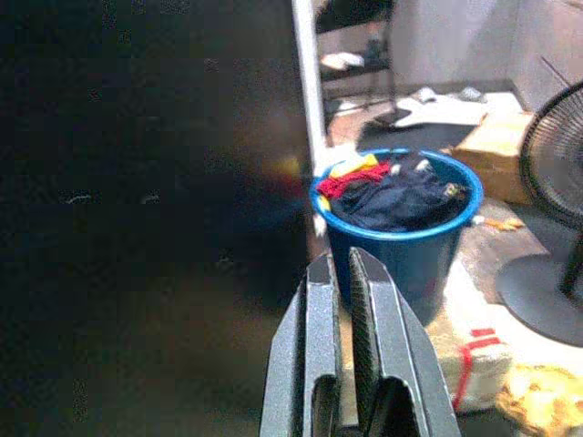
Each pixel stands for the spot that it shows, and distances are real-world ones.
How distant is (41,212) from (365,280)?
0.555 ft

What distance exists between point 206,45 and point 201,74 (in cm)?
2.8

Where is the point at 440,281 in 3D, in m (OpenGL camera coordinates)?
(0.263, -0.115, -0.687)

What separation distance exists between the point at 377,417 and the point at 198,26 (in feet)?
1.081

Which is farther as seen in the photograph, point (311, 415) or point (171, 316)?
point (171, 316)

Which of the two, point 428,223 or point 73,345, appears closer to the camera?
point 73,345

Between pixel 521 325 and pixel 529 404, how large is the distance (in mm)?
242

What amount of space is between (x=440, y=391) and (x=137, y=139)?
0.235 m

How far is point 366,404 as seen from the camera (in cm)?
7.3

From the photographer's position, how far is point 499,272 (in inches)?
43.75

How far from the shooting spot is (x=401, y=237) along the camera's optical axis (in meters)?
0.565

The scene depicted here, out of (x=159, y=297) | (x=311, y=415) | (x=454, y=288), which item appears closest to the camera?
(x=311, y=415)

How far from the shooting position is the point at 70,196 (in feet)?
0.648

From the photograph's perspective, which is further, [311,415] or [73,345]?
[73,345]

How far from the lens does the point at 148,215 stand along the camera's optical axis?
0.849 feet

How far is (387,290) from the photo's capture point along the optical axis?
8.5cm

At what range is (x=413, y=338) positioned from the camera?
0.246 ft

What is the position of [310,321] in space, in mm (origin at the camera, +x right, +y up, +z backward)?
(3, -21, -79)

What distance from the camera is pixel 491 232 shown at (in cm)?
127.7

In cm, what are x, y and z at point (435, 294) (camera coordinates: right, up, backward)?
(26.3, -14.3, -71.0)

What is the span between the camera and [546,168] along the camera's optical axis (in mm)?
826

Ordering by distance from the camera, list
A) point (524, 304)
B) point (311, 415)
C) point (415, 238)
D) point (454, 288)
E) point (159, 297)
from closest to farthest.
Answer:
point (311, 415) < point (159, 297) < point (415, 238) < point (454, 288) < point (524, 304)

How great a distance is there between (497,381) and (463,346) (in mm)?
101
